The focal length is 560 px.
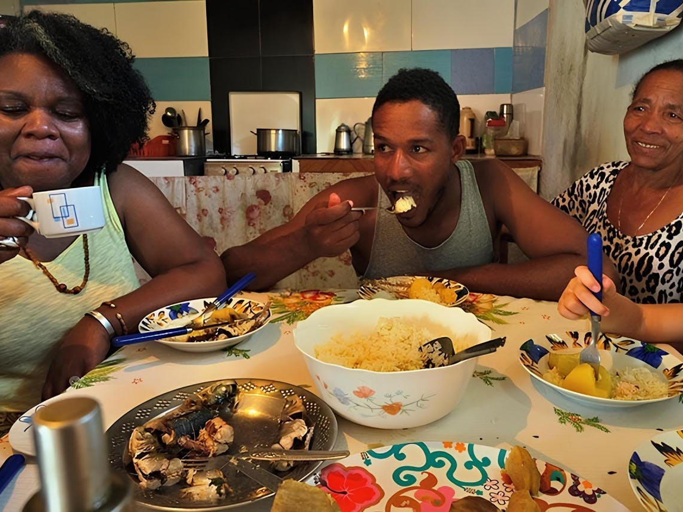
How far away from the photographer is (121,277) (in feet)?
5.04

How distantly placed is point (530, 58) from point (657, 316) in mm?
3395

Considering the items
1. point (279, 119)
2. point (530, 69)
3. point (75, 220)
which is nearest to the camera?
point (75, 220)

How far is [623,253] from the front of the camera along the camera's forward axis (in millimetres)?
2029

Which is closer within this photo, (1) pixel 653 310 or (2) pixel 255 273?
(1) pixel 653 310

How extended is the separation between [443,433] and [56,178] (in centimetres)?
106

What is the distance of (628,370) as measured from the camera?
986 mm

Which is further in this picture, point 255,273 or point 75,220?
point 255,273

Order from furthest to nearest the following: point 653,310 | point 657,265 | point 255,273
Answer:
1. point 657,265
2. point 255,273
3. point 653,310

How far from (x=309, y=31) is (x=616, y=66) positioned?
2.88 metres

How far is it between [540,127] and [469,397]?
344 cm

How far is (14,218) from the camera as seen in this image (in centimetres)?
107

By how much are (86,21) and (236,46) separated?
1.43m

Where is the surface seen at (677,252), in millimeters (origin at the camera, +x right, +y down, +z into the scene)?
(1171, -12, 1851)

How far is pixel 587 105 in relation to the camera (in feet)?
10.1

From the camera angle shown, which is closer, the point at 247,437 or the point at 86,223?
the point at 247,437

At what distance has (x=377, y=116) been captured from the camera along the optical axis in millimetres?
1827

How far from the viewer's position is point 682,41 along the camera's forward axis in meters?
2.13

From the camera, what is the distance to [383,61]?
4809mm

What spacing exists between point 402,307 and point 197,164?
3994mm

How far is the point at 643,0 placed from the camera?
2078mm

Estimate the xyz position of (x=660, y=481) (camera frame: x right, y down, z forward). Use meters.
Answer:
(0.39, 0.28, 0.66)

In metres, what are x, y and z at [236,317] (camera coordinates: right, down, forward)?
(-0.23, 0.14, 1.26)
